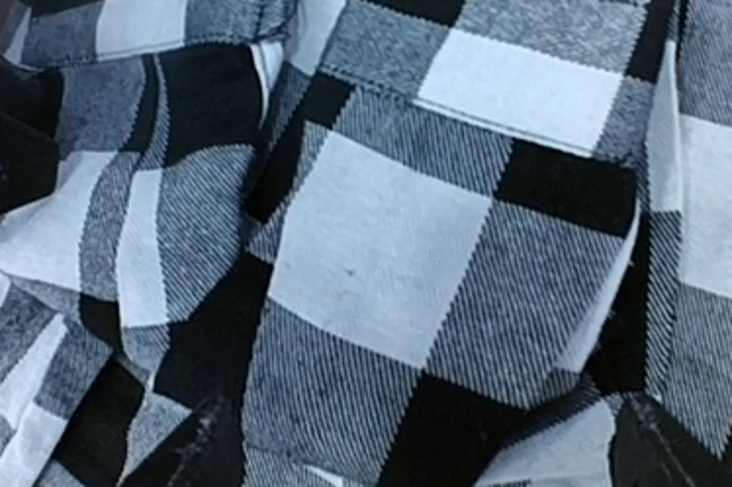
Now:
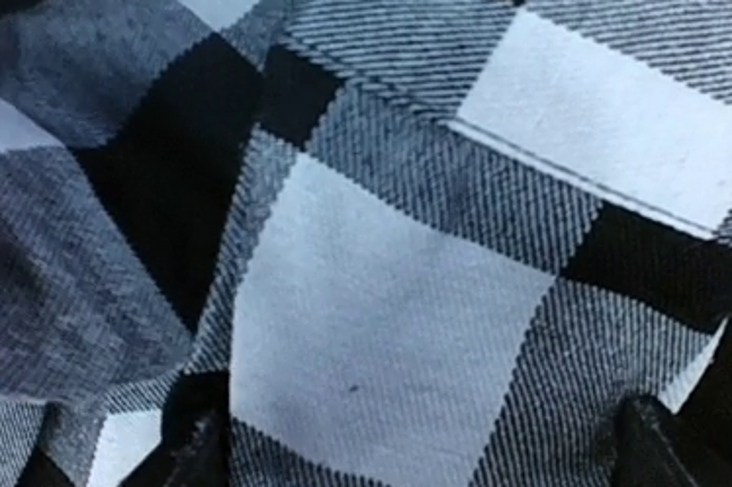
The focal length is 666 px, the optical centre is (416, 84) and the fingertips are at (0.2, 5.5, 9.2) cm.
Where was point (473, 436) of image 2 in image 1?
[434, 314]
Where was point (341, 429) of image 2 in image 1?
[339, 307]
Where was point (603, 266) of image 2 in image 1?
[521, 187]
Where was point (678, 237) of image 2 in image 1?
[567, 158]
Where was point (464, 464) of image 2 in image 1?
[427, 335]
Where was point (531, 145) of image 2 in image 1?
[463, 108]
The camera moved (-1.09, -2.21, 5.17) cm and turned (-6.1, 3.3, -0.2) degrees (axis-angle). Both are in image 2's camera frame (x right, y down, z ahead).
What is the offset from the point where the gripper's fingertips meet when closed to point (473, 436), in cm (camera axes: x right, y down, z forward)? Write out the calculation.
Match in image 1: (434, 314)
Lens distortion: too large to triangulate
Estimated depth ≈ 8.3 cm
Right of the camera ≈ 0.8 cm
Down from the camera ≈ 4.9 cm
Offset = (right, down, depth) − fingertips = (0.8, 4.9, 8.3) − (0.2, 5.5, 9.2) = (0.6, -0.6, -0.9) cm
Would the fingertips close on that exact spot? yes
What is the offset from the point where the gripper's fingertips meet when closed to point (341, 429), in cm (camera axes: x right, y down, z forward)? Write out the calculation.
Match in image 1: (339, 307)
Lens distortion: too large to triangulate
Estimated depth ≈ 8.3 cm
Right of the camera ≈ -1.0 cm
Down from the camera ≈ 4.8 cm
Offset = (right, down, depth) − fingertips = (-1.0, 4.8, 8.3) − (0.2, 5.5, 9.2) = (-1.2, -0.7, -0.9) cm
Would the fingertips close on that exact spot? yes
